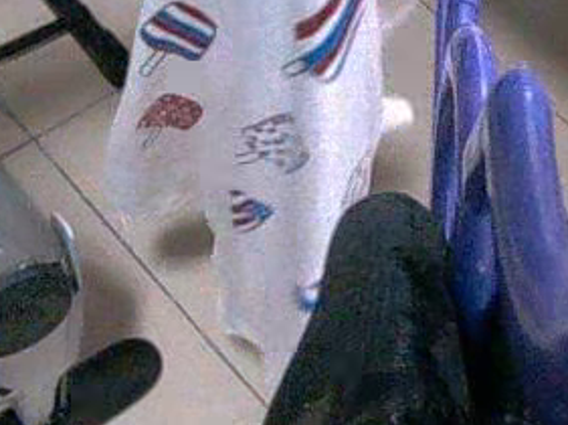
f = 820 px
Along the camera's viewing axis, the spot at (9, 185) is 52.2 centimetres out.
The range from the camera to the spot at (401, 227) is 8.0 centimetres.
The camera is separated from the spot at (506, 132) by 7.8 centimetres.
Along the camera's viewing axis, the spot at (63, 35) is 107.9 centimetres out.
